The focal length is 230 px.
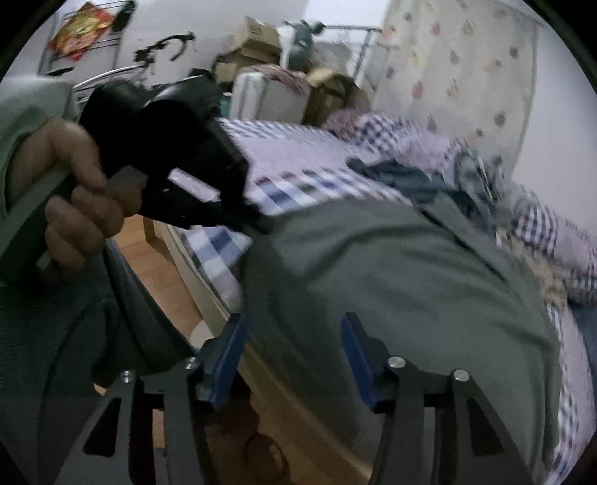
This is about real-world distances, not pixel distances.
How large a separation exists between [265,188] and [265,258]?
0.419 feet

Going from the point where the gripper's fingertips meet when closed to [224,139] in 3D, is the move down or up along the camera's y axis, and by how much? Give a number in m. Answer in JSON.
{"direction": "up", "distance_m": 0.108}

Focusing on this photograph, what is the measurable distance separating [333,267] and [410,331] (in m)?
0.088

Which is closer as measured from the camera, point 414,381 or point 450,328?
point 414,381

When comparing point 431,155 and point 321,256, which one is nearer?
point 321,256

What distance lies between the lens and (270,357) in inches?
7.13

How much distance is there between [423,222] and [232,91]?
1475mm

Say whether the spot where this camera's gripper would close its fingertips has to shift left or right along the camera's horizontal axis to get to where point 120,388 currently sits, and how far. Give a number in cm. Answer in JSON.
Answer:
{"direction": "left", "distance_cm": 6.3}

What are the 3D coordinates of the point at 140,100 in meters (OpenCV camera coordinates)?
(-0.082, -0.083, 0.078)

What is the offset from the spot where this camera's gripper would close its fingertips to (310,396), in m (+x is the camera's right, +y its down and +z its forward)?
(0.011, 0.069, 0.022)

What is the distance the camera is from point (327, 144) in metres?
0.738

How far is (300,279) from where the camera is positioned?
19.7 centimetres

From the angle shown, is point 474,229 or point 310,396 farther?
point 474,229

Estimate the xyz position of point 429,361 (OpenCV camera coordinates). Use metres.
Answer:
(0.103, 0.079, 0.140)

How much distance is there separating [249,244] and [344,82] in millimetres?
1652

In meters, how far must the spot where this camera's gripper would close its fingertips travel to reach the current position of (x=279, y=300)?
0.069

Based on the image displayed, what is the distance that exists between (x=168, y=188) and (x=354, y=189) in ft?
0.907

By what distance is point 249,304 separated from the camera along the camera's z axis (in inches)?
8.30

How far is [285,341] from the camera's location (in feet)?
0.591

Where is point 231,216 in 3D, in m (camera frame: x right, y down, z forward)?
(-0.051, -0.034, 0.179)

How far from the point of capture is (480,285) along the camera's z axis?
8.37 inches

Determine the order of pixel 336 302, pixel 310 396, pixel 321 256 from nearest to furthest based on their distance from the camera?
pixel 310 396 → pixel 336 302 → pixel 321 256

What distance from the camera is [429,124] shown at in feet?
3.617

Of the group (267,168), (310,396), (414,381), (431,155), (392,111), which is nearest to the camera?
(414,381)

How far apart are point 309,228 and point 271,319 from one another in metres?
0.101

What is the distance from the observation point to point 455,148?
75.1cm

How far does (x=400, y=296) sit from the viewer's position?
0.189 meters
